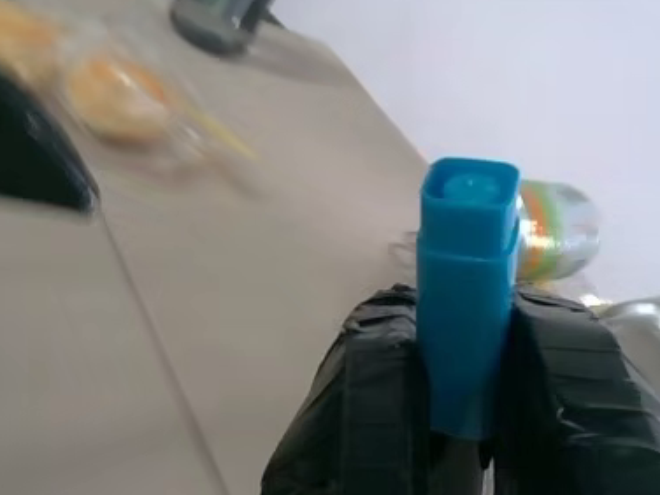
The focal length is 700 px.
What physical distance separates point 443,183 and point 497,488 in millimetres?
36

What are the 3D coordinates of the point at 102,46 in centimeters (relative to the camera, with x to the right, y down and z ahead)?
(-14.8, -13.1, 46.2)

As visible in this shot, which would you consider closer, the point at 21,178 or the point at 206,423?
the point at 21,178

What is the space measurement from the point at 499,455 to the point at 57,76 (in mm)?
423

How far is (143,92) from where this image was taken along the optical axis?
1.450 ft

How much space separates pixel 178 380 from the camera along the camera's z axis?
1.104 feet

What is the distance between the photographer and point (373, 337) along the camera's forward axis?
80 millimetres

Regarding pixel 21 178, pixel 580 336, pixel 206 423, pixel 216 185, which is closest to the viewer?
pixel 580 336

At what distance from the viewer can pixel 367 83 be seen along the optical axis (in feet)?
2.789

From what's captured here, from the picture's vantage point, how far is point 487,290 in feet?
0.241

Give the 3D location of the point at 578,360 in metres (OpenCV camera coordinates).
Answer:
(0.026, 0.012, 0.070)

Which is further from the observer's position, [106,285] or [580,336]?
[106,285]

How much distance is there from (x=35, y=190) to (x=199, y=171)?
33.6 cm

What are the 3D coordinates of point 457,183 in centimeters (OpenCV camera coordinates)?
(1.4, -0.7, 7.3)

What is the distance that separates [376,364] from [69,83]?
1.351 feet

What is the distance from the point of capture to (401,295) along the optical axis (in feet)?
0.300

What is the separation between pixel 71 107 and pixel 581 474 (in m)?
0.428

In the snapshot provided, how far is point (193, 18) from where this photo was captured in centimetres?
64.1

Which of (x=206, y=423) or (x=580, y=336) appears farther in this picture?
(x=206, y=423)

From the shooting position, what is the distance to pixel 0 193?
0.507 feet

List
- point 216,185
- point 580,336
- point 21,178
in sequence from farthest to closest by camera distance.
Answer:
1. point 216,185
2. point 21,178
3. point 580,336

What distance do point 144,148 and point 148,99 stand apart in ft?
0.101

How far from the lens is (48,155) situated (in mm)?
152
